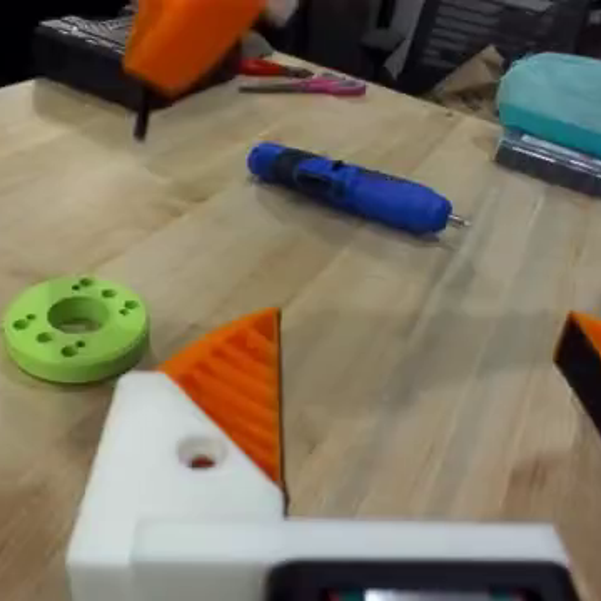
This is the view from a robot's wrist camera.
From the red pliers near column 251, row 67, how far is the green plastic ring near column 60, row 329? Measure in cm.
60.7 cm

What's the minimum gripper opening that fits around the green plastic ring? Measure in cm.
8.6 cm

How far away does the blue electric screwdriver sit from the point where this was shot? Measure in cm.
56.8 cm

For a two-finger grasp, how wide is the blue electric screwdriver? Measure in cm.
4.1 cm

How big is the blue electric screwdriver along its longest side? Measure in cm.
23.2 cm

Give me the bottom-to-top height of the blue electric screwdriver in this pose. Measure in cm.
4.0 cm

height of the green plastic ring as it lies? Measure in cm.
2.1 cm

